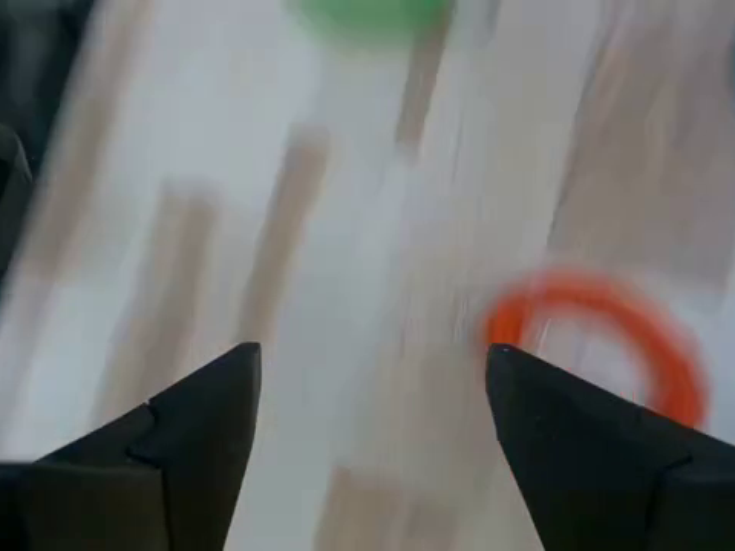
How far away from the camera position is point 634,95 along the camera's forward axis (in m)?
0.152

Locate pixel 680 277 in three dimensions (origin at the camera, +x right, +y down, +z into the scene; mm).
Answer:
(84, 1, 141)

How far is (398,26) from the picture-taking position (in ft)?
0.548

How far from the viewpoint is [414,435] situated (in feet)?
0.478

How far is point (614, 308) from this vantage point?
0.142 metres

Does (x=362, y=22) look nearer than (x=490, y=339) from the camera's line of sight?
No

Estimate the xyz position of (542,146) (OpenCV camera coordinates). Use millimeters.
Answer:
(52, -39, 154)

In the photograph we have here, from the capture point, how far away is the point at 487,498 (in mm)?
140

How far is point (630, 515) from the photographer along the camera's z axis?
2.58 inches

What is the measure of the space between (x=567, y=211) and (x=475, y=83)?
0.164ft

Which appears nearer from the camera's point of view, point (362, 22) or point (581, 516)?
point (581, 516)

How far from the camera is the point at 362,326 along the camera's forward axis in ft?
0.505

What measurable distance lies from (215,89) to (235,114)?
14 mm

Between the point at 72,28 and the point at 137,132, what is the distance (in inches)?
2.42

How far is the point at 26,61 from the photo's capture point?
0.185 metres

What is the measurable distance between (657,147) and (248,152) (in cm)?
12.6
